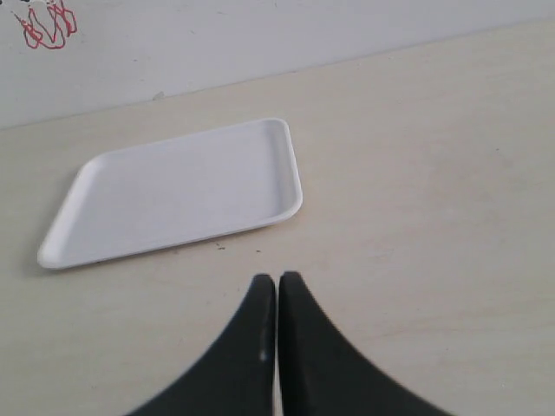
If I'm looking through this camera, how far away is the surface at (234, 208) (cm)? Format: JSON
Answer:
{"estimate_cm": 42.2}
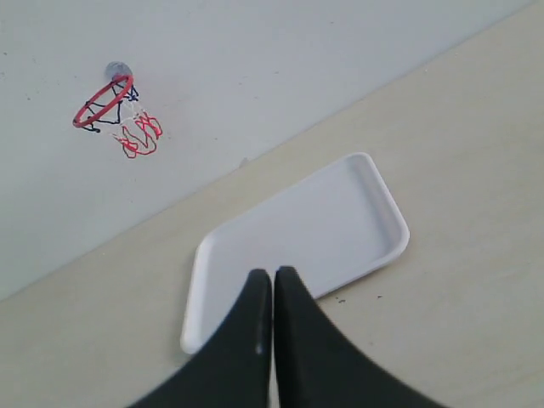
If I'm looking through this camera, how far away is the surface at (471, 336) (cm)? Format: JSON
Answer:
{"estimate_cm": 28.8}
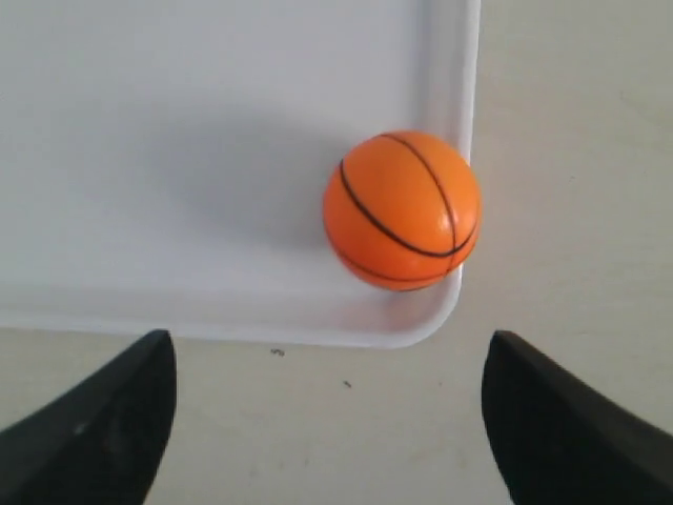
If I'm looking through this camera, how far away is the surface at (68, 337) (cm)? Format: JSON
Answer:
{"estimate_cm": 25.2}
